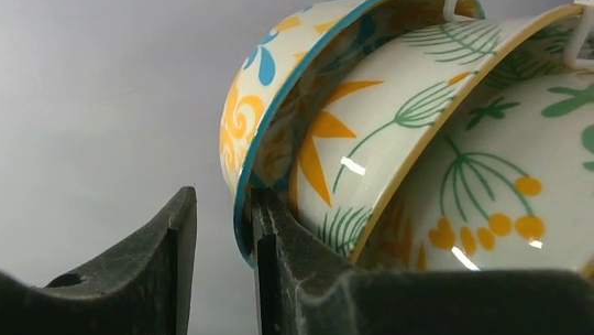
Prompt: The cream orange-flowered bowl at <345, 25> right of the gripper? Yes or no?
Response: Yes.

Prompt: Quick check: fingertips to the cream orange-flowered bowl at <345, 25>, along the approach axis, how far?
Response: It's 2.4 centimeters.

